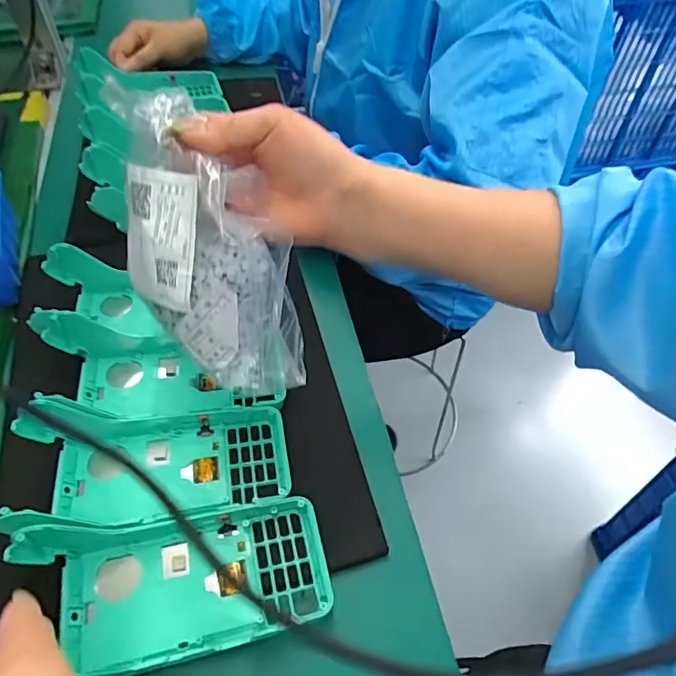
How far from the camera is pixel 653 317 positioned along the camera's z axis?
294 mm

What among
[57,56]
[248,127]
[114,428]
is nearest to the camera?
[248,127]

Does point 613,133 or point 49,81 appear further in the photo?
point 613,133

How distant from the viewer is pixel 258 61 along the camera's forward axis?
81.4 centimetres

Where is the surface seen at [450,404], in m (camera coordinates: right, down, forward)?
(0.253, 0.149, 1.189)

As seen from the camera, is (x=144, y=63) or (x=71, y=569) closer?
(x=71, y=569)

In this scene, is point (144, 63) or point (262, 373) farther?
point (144, 63)

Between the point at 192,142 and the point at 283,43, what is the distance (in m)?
0.62

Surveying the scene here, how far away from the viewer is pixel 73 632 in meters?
0.30

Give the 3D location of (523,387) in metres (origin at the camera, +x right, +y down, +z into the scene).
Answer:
(0.453, 0.121, 1.289)

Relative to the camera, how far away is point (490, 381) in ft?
4.21

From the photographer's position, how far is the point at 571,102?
476 millimetres

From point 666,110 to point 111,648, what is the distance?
1406mm

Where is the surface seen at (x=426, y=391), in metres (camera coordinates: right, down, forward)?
(0.226, 0.137, 1.348)

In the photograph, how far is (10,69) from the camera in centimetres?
72.1

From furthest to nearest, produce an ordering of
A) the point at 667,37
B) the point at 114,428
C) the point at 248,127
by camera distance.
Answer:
the point at 667,37, the point at 114,428, the point at 248,127

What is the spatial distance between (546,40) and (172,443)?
43.8 centimetres

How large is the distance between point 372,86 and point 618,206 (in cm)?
33.6

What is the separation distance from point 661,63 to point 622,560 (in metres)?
1.15

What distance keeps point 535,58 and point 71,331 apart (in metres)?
0.43

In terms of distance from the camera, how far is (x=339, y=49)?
60.9cm

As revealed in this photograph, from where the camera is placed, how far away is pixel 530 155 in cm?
46.7

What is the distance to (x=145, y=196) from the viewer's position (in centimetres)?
30.7
